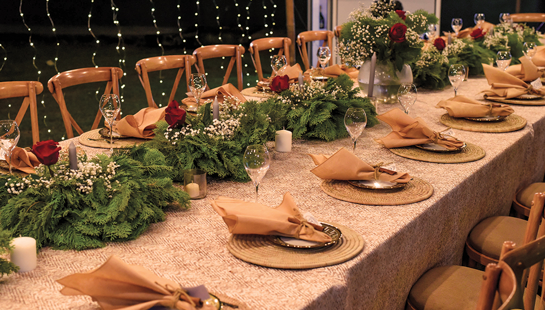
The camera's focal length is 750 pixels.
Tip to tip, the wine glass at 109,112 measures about 0.23 metres.
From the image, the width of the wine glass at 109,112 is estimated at 0.07 metres.
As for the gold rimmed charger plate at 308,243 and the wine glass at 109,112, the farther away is the wine glass.
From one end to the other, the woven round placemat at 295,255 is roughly 0.38 metres.
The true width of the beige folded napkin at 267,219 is 0.13 metres.
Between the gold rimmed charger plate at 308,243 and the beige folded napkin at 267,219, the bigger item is the beige folded napkin.
